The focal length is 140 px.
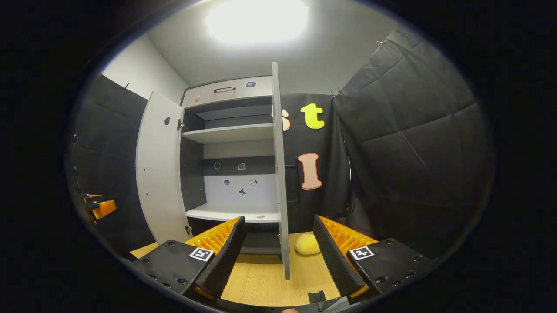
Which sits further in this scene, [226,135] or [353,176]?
[353,176]

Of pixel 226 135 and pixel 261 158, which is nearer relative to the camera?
pixel 226 135

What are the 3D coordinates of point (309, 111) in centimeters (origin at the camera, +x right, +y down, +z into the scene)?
(26.3, -47.3, 113.3)

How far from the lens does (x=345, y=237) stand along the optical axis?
0.090 m

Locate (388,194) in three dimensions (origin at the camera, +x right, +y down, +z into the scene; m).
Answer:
(0.595, 0.211, 0.570)

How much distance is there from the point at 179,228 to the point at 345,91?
1.489m

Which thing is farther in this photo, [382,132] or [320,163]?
[320,163]

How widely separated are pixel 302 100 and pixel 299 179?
794 mm

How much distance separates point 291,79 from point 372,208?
1.682 m

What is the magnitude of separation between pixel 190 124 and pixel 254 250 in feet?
2.643

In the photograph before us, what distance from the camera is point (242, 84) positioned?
521 mm

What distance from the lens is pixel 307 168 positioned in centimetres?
105.1

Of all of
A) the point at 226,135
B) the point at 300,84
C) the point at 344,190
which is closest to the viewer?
the point at 226,135

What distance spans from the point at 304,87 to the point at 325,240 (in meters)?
1.753

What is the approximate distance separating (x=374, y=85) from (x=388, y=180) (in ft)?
2.081

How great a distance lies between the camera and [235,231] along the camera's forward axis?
0.363 ft

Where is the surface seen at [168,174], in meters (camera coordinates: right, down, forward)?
(-0.454, 0.068, 0.441)

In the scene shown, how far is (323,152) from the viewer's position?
107.8 cm

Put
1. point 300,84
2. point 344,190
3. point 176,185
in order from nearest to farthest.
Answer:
1. point 176,185
2. point 344,190
3. point 300,84

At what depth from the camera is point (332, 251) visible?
78 mm

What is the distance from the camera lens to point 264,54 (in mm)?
1290

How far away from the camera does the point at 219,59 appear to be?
1314mm

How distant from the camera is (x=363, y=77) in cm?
66.6
